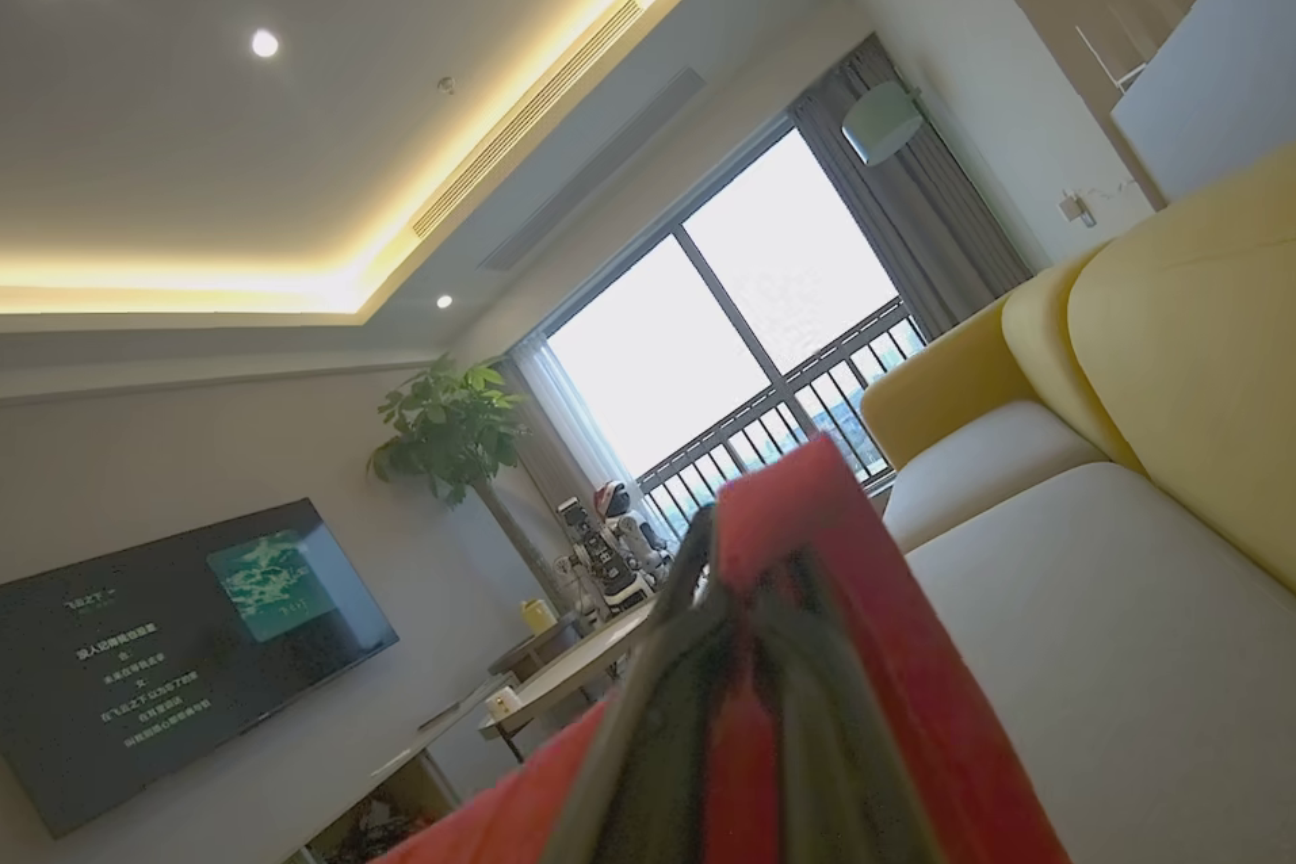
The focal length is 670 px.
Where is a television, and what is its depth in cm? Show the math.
Pixel: (159, 658)
Edge pixels: (115, 552), (226, 743)
Apparent size = √((226 - 115)² + (743 - 552)²) = 221 px
Real size ≈ 72.4 cm
Depth = focal length · real size / apparent size = 670 · 72.4 / 221 = 219.5 cm
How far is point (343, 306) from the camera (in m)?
3.378
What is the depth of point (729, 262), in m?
3.928
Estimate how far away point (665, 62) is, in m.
2.990
